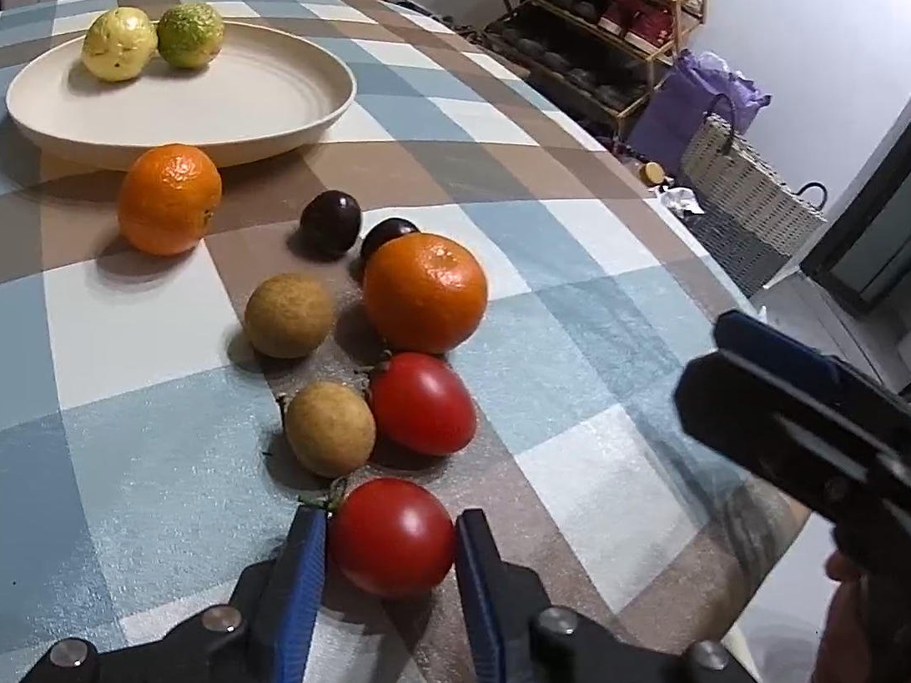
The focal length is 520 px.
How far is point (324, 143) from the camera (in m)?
0.254
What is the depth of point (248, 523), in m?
0.132
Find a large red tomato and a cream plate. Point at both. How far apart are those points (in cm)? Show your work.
Large red tomato: pixel (392, 537), depth ≈ 11.1 cm
Cream plate: pixel (271, 93), depth ≈ 26.9 cm
Difference in the image plane ≈ 22.4 cm
Depth difference = 26.9 - 11.1 = 15.8 cm
Distance = √(difference in the image plane² + depth difference²) = √(22.4² + 15.8²) = 27.4 cm
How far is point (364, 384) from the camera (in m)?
0.169
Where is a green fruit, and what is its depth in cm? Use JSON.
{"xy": [193, 25], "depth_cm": 23.5}
